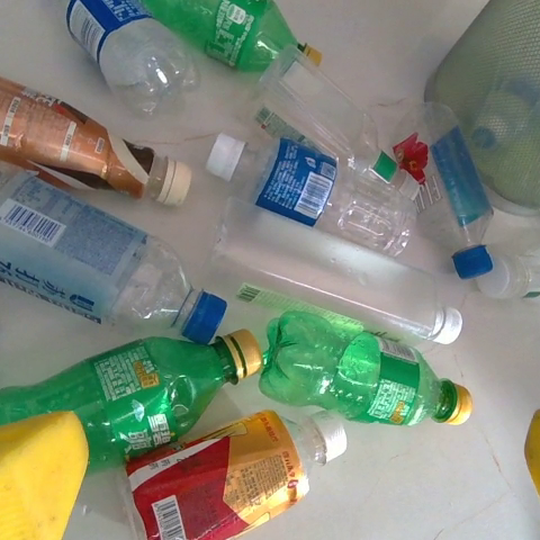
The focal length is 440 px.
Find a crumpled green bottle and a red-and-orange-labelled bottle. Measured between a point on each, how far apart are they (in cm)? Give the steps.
Crumpled green bottle: at (360, 377), depth ≈ 28.2 cm
Red-and-orange-labelled bottle: at (218, 478), depth ≈ 23.0 cm
Difference across the image ≈ 9.1 cm
Depth difference = 28.2 - 23.0 = 5.2 cm
Straight-line distance = √(difference across the image² + depth difference²) = √(9.1² + 5.2²) = 10.5 cm
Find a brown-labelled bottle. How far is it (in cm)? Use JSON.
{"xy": [27, 129], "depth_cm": 25.4}
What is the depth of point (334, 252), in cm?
31.5
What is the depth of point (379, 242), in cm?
33.6
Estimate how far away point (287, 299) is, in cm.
29.6
